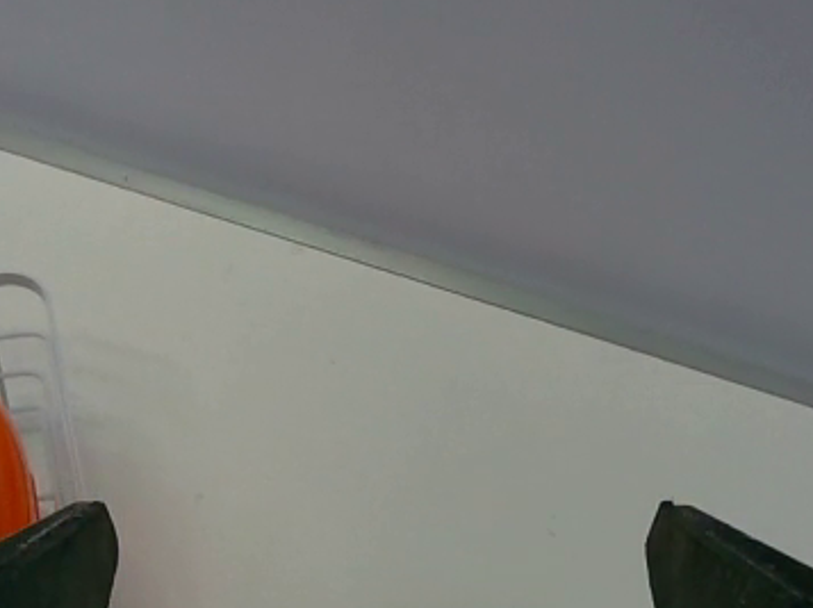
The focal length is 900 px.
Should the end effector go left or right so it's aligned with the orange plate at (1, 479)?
left
